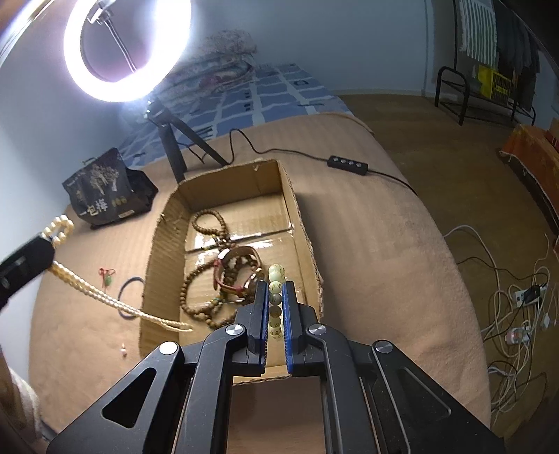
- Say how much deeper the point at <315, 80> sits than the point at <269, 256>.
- 49.3 centimeters
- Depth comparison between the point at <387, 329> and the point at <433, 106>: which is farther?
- the point at <433, 106>
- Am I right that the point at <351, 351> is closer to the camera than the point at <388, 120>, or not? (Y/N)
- Y
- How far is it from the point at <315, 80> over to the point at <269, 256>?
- 86.7 centimeters
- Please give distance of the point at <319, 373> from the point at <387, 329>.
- 16.4 centimeters
